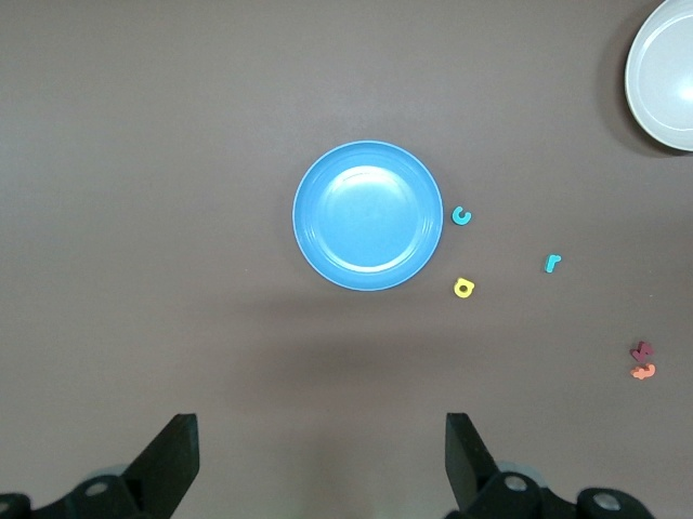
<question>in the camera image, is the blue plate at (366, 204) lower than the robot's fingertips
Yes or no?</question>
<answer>No.</answer>
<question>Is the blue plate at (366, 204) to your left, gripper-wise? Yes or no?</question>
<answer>No</answer>
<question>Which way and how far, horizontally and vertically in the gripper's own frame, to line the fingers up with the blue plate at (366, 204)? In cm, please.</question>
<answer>Move 3.2 cm right and 10.7 cm up.</answer>
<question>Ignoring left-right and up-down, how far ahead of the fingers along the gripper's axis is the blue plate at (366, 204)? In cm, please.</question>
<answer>Close to 41.8 cm.</answer>
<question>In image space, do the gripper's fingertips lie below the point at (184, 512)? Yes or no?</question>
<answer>No.</answer>
